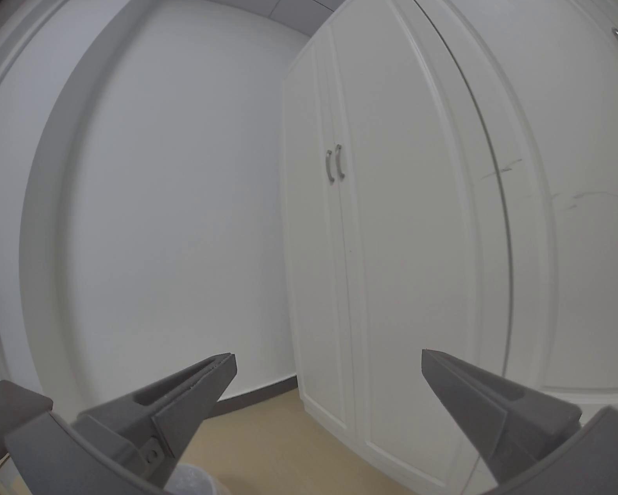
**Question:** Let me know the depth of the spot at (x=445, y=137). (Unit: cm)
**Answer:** 30.6

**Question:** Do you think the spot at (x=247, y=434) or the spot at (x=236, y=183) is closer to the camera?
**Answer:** spot at (x=247, y=434)

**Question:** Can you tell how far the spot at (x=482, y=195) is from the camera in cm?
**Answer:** 26.1

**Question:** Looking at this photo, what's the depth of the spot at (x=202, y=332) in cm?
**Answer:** 85.2

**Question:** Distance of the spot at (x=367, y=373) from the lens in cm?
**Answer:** 49.3

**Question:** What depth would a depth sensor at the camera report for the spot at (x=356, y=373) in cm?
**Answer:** 52.8

